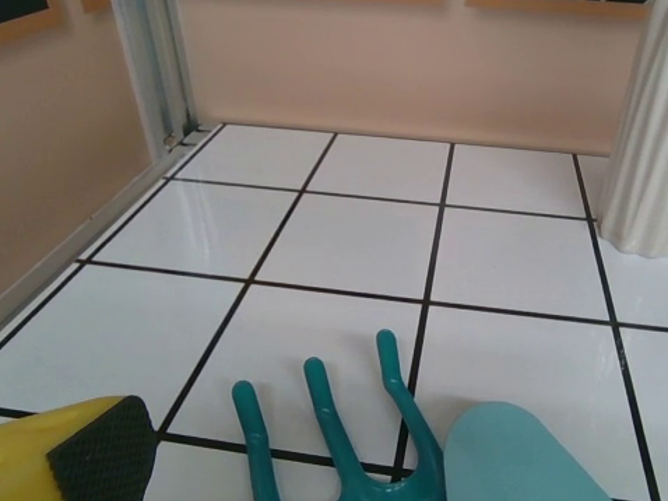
Q: A tight bounding box around the teal toy rake at 343,468 must grow to also include the teal scoop at 526,486. Which side edge has to be pushed outward, the left or right one?
A: right
Q: A horizontal scan of the image sees the teal scoop at 526,486 before the teal toy rake at 343,468. At which edge, right or left, does the scan finish?
A: left
